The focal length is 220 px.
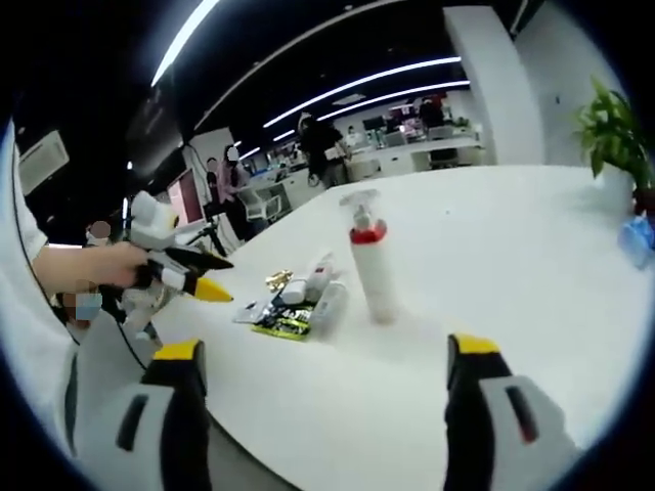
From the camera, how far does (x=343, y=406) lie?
17.2cm

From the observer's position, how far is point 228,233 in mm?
2214

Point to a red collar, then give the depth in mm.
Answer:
(367,235), 220 mm

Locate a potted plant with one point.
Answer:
(614, 127)

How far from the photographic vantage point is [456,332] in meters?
0.202

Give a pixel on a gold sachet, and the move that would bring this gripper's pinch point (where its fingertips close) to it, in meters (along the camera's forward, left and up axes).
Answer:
(275,276), offset (0.348, 0.124, -0.018)

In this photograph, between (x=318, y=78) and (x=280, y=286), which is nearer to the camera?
(x=280, y=286)

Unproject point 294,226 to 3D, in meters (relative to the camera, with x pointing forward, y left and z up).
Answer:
(0.791, 0.116, 0.067)

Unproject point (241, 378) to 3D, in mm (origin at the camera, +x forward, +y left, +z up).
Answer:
(236, 116, -185)

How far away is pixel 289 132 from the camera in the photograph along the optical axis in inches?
192.28

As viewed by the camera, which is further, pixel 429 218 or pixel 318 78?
pixel 318 78

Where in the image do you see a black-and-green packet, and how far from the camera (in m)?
(281, 319), 0.327 m

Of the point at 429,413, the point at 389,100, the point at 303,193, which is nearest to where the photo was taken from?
the point at 429,413

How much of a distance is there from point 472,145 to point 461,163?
1.113 metres

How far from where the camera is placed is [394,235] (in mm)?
469

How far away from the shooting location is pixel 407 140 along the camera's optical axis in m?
3.741

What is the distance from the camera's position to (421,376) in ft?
0.568

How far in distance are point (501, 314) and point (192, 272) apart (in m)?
0.392

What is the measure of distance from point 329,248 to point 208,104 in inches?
169.66

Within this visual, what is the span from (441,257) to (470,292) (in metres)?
0.104

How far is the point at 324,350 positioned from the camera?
253 mm
